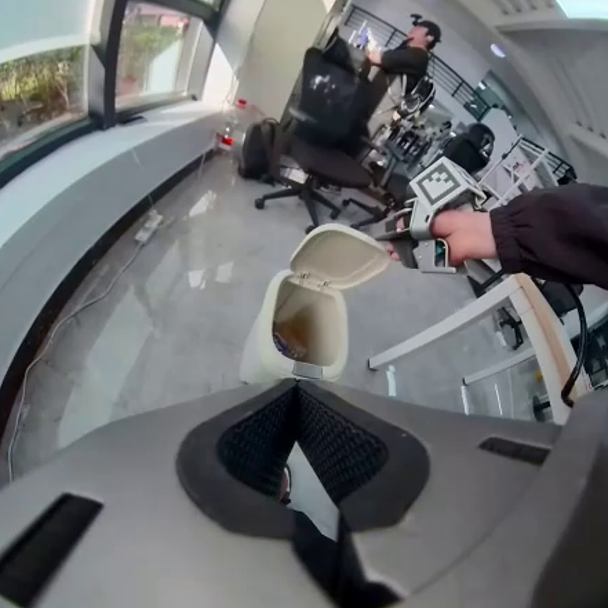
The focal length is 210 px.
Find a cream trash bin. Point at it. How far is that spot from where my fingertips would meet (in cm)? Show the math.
Where the fingertips would meet: at (306, 375), depth ≈ 11.0 cm
Cream trash bin: at (295, 304), depth ≈ 63.9 cm
Forward = object depth - fingertip depth = 63.9 - 11.0 = 52.9 cm
Right of the fingertips ≈ 0.2 cm
Down from the fingertips ≈ 2.3 cm
Total distance = √(forward² + right² + down²) = √(52.9² + 0.2² + 2.3²) = 53.0 cm
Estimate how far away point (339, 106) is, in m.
1.098
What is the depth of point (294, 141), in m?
1.084
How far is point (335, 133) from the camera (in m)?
1.226
